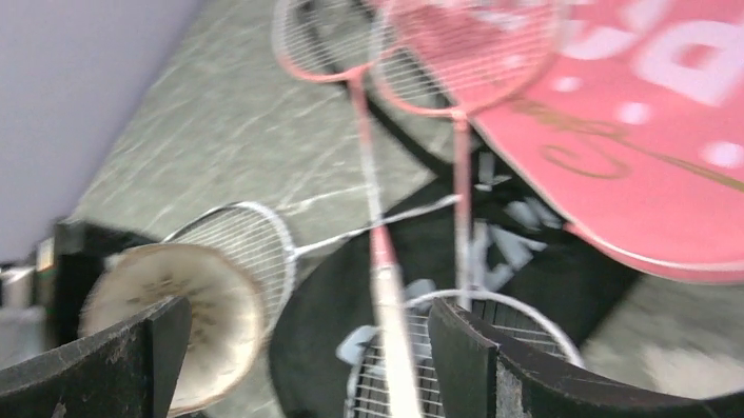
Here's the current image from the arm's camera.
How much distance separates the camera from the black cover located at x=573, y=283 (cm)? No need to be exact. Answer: Depth: 39 centimetres.
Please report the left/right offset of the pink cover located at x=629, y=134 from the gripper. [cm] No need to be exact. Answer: Close to 25 centimetres to the right.
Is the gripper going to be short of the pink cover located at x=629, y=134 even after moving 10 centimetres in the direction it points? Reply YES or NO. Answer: YES.
